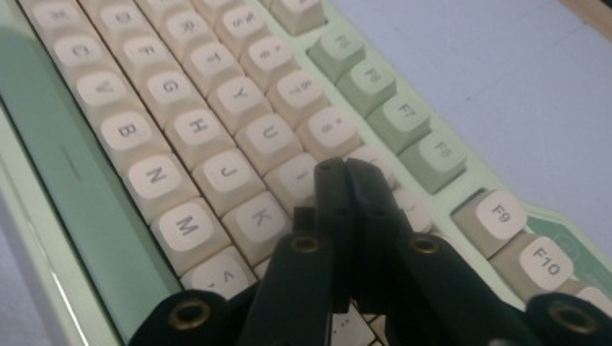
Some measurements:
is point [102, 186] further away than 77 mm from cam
yes

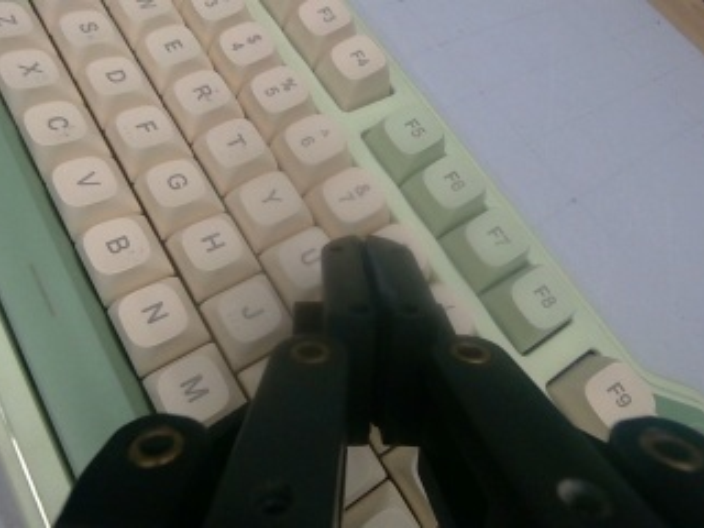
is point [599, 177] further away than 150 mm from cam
yes

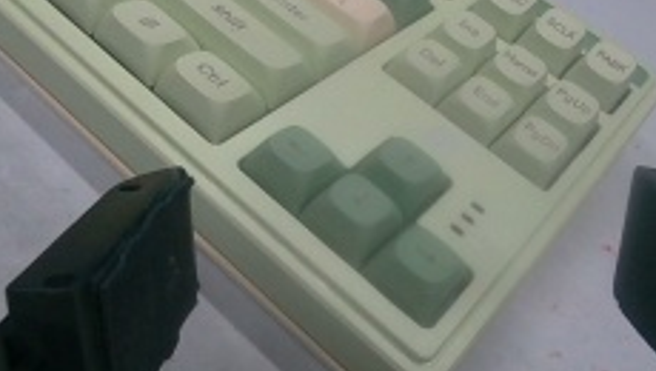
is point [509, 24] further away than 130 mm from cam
yes

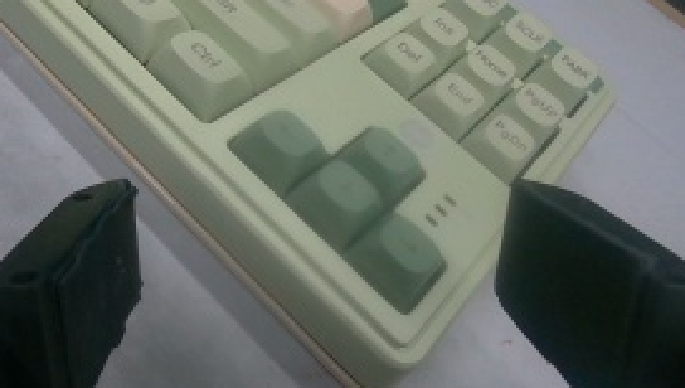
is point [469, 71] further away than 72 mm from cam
yes

